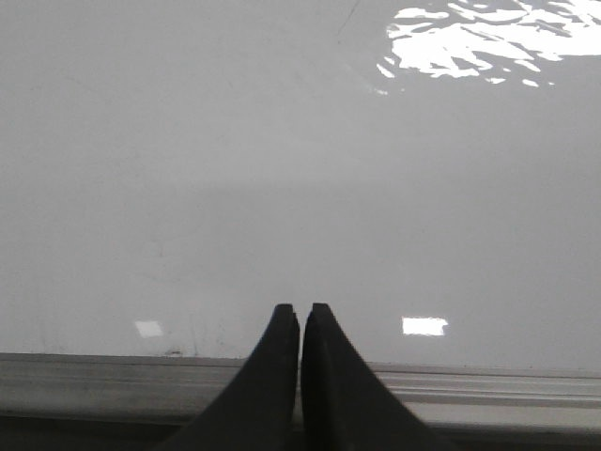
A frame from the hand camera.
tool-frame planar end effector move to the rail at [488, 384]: Right: 6.2 cm, down: 3.7 cm
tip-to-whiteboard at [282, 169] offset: Left: 0.6 cm, up: 2.4 cm, forward: 7.0 cm
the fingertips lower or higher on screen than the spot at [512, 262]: Lower
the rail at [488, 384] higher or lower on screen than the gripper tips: Lower
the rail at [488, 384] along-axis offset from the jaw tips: 2.5 cm
